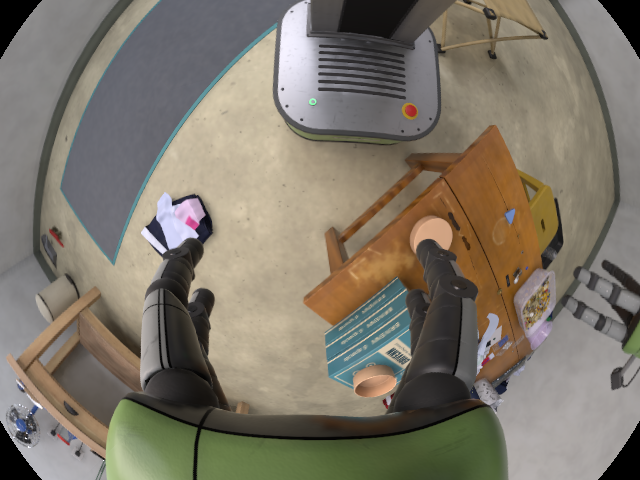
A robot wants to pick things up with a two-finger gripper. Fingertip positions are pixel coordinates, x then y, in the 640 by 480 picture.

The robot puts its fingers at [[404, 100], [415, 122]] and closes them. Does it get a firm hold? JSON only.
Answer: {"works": true}

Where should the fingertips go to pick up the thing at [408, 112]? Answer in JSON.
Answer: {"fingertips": [[405, 101], [416, 120]]}

